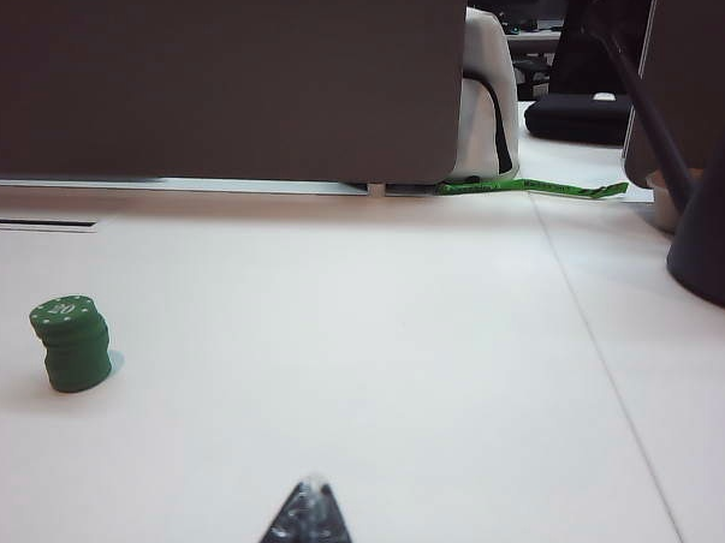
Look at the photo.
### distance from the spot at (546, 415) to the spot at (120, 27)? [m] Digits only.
0.633

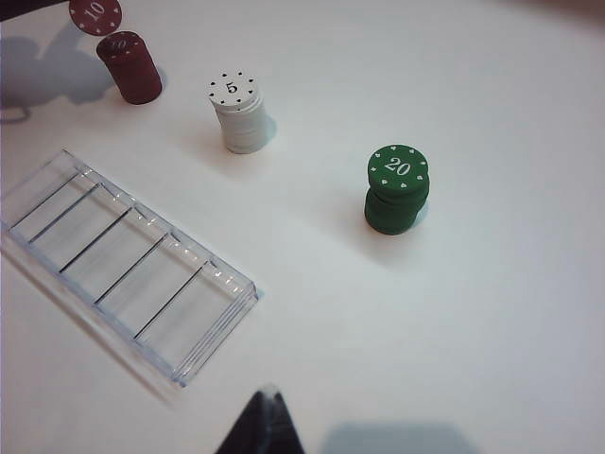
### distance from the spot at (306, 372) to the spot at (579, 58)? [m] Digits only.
0.374

